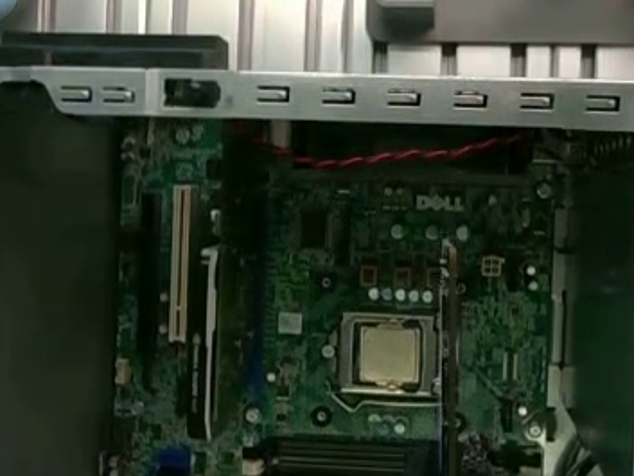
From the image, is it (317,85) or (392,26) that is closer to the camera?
(317,85)

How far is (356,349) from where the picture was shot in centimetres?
39.3

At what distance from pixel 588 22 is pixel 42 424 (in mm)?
347

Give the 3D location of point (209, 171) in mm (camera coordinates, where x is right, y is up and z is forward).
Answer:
(-59, 37, 404)

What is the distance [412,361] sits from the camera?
1.277 ft

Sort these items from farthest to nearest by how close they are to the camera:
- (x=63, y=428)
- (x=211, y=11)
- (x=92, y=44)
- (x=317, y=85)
1. (x=211, y=11)
2. (x=63, y=428)
3. (x=92, y=44)
4. (x=317, y=85)

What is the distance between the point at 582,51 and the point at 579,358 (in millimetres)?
171

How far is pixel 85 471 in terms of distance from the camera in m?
0.40

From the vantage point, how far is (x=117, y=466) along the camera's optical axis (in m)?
0.42

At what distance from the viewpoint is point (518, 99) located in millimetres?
228

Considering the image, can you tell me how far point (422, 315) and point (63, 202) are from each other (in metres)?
0.19

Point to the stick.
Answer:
(449, 333)

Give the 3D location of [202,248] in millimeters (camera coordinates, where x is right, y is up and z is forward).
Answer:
(-54, -5, 348)

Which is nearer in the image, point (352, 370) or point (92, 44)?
point (92, 44)

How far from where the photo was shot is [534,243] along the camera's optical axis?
381 millimetres

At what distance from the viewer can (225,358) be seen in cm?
34.6

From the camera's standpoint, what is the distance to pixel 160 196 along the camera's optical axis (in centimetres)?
40.8

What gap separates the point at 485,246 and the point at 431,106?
169mm
